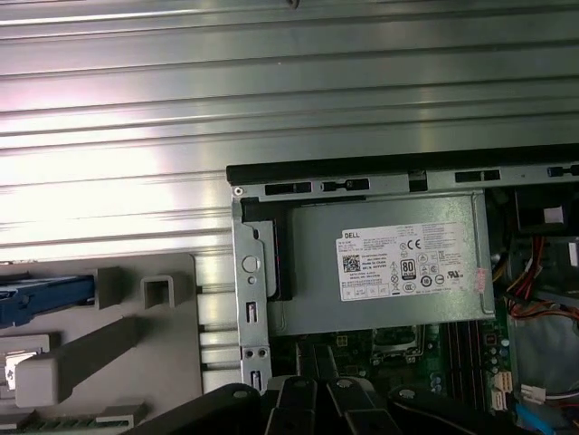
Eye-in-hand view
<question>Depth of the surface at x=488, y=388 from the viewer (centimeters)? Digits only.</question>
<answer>34.9</answer>
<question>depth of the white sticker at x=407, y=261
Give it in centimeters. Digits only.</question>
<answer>21.6</answer>
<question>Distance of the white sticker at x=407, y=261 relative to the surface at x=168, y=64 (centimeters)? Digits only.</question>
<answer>32.5</answer>
